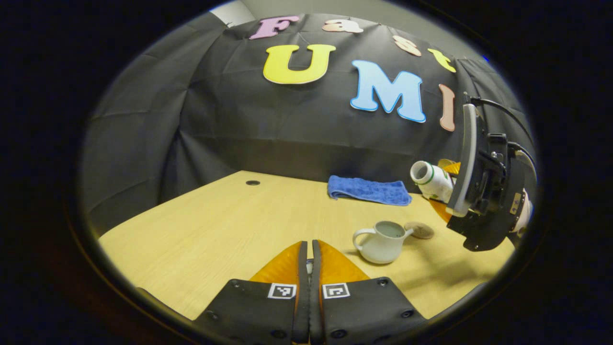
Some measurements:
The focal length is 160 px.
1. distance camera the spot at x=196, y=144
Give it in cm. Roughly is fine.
64 cm
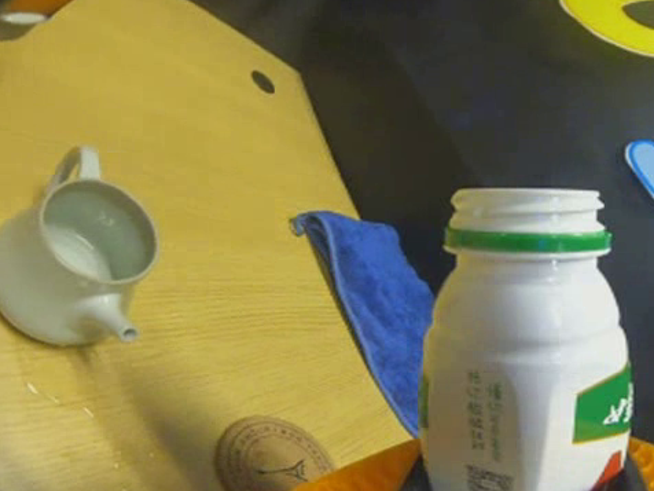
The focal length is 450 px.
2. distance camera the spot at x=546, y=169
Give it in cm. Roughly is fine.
48 cm
